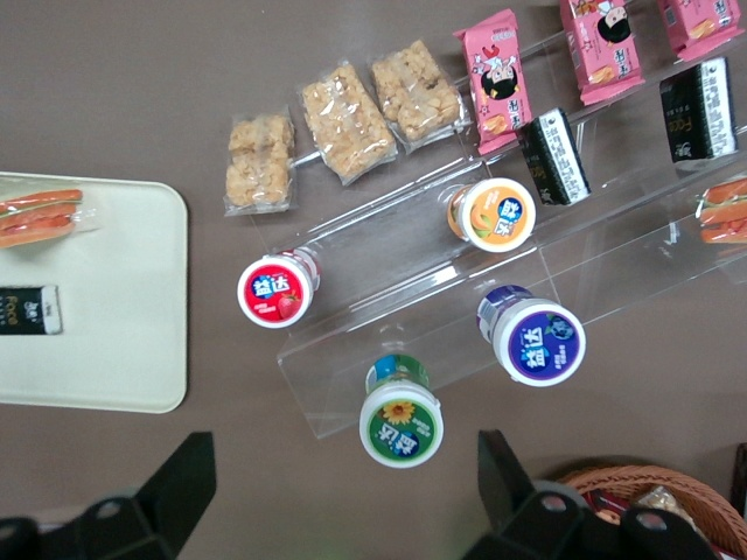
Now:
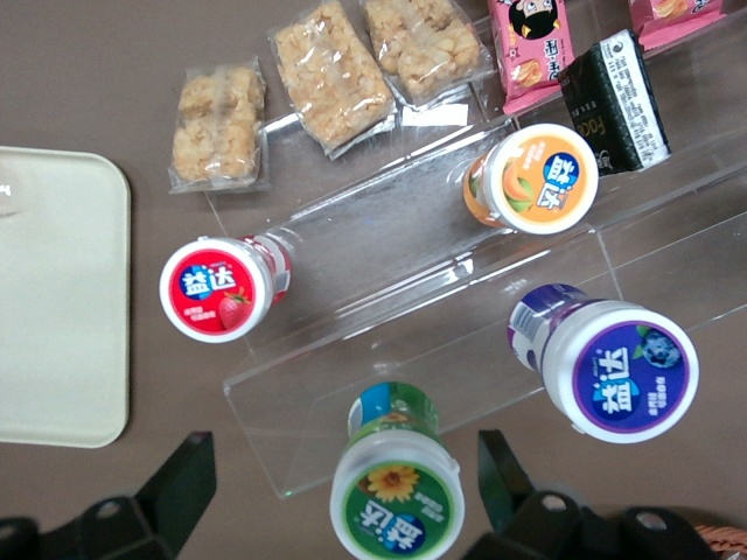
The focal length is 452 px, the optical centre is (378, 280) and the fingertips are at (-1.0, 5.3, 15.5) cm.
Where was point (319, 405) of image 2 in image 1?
[344, 373]
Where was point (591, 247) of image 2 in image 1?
[534, 259]
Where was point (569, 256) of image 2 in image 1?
[519, 265]
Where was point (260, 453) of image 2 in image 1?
[303, 405]
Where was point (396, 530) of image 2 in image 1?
[400, 442]
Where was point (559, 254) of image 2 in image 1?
[513, 264]
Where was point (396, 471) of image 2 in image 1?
[401, 405]
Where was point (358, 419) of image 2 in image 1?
[374, 378]
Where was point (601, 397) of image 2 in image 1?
[526, 357]
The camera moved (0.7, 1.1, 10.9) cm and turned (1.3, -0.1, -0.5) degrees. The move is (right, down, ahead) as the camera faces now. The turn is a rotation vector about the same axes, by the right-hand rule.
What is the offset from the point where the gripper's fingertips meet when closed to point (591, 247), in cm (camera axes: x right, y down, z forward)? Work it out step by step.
In image 1: (534, 259)
Lens distortion: small
Corrected for the turn = (534, 259) rotated by (-1.3, 0.1, 0.5) degrees = (535, 271)
Shift in x = 535 - 591 = -56 px
Pixels from centre = 535 - 378 = 157 px
Depth = (focal length · move right - pixels from centre · move ahead) / shift = (452 · 0.7 - 157 · 10.9) / (-56) = (316.4 - 1711.3) / (-56) = -1394.9 / (-56) = 24.9 cm
Right of the camera = (x - centre x) · depth / focal length = (591 - 378) · 24.9 / 452 = 11.7 cm
Down from the camera = (y - centre y) · depth / focal length = (247 - 280) · 24.9 / 452 = -1.8 cm
From the fingertips = (right, down, depth) - fingertips = (11.7, -1.8, 24.9) - (-1.0, 5.3, 15.5) = (12.7, -7.1, 9.4) cm
Is that point where the fingertips would close? no
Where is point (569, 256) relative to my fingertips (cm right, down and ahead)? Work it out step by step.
In image 1: (519, 265)
Lens distortion: small
Corrected for the turn = (519, 265) rotated by (-1.3, 0.1, 0.5) degrees = (520, 276)
Shift in x = 520 - 569 = -49 px
Pixels from centre = 520 - 378 = 142 px
Depth = (focal length · move right - pixels from centre · move ahead) / shift = (452 · 0.7 - 142 · 10.9) / (-49) = (316.4 - 1547.8) / (-49) = -1231.4 / (-49) = 25.1 cm
Right of the camera = (x - centre x) · depth / focal length = (569 - 378) · 25.1 / 452 = 10.6 cm
Down from the camera = (y - centre y) · depth / focal length = (256 - 280) · 25.1 / 452 = -1.3 cm
From the fingertips = (right, down, depth) - fingertips = (10.6, -1.3, 25.1) - (-1.0, 5.3, 15.5) = (11.6, -6.6, 9.6) cm
Is that point where the fingertips would close? no
